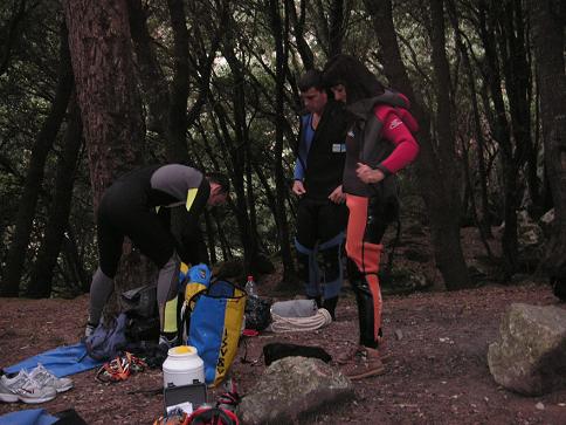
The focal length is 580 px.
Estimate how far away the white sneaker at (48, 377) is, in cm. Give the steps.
Opposite edges: (32, 369), (71, 388)
True size parallel to the image plane ≈ 31.6 cm
Size in the image = sqrt((71 - 32)^2 + (388 - 369)^2) = 43 px
Distance from the camera = focal length * true size / size in the image = 580 * 31.6 / 43 = 426.2 cm
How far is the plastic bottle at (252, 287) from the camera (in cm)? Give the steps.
Opposite edges: (248, 275), (255, 297)
True size parallel to the image plane ≈ 24.0 cm
Size in the image = sqrt((255 - 248)^2 + (297 - 275)^2) = 23 px
Distance from the camera = focal length * true size / size in the image = 580 * 24.0 / 23 = 605.2 cm
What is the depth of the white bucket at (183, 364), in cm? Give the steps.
Opposite edges: (162, 367), (204, 367)
True size parallel to the image plane ≈ 26.6 cm
Size in the image = 204 - 162 = 42 px
Distance from the camera = focal length * true size / size in the image = 580 * 26.6 / 42 = 367.3 cm
